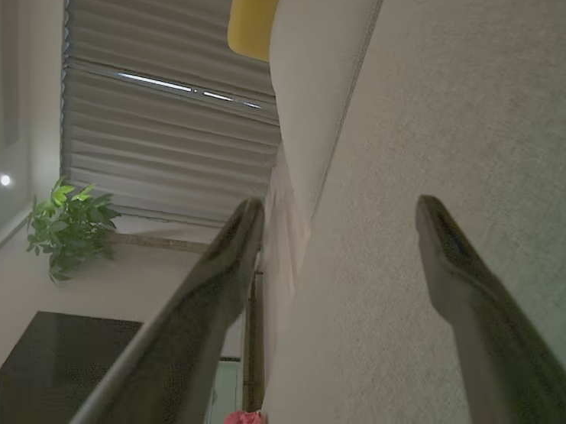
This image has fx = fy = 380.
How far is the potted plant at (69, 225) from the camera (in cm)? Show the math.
Actual size ≈ 66.6 cm
Endpoints: (52, 188), (86, 260)
Size in the image = √((86 - 52)² + (260 - 188)²) = 80 px
Depth = focal length · actual size / size in the image = 380 · 66.6 / 80 = 316.3 cm
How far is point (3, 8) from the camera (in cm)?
272.7
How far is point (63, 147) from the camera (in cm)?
357.0
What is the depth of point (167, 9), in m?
3.239
